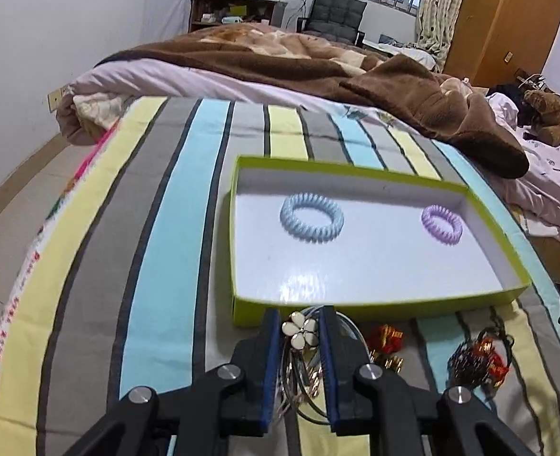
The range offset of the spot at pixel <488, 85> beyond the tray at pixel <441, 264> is 1261 mm.
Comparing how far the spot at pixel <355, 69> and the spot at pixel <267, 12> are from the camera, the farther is the spot at pixel <267, 12>.
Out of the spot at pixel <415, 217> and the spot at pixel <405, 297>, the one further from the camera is the spot at pixel <415, 217>.
